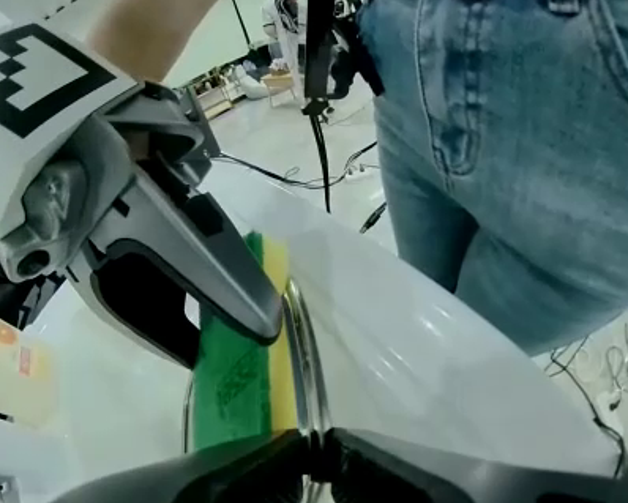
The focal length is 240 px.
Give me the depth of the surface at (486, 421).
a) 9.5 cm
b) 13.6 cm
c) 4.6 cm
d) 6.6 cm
a)

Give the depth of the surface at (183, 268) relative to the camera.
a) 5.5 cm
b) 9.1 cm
b)

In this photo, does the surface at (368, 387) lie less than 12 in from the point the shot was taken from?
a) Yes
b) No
a)

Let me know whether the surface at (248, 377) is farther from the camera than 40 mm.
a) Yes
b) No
a)

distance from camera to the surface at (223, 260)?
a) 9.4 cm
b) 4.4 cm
a)

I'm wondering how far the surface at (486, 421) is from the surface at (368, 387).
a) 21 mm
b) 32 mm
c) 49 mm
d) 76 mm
d)

